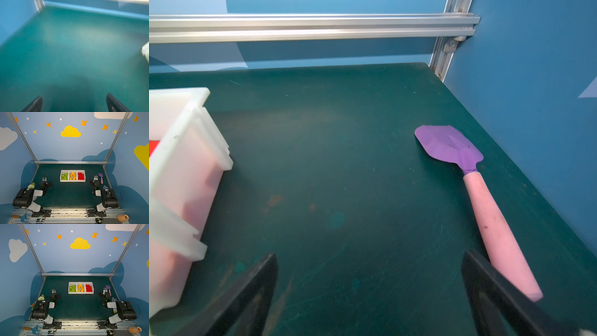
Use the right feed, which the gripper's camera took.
> Approach-axis distance from fingertips to the toy shovel seen at (486, 209), please. Round it. Reply in plain English.
To be level with the toy shovel seen at (486, 209), the gripper must still advance 7 centimetres.
> Would lining up on the toy shovel seen at (486, 209) mean heading right?
yes
